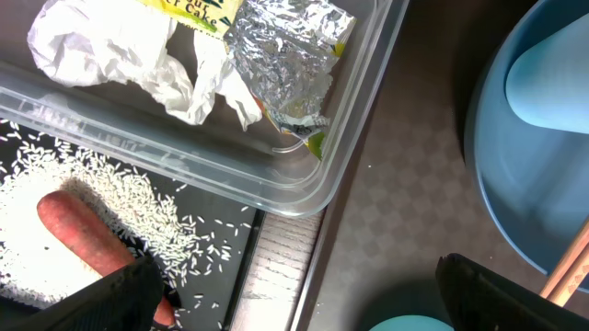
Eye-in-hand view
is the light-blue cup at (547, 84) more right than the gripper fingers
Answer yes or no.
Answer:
Yes.
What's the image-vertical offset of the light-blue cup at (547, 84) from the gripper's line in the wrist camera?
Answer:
Up by 0.041 metres.
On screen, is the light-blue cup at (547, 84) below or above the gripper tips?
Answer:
Above.
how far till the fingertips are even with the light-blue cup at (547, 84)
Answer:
0.097 metres.
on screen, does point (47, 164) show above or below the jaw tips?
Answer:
Above.
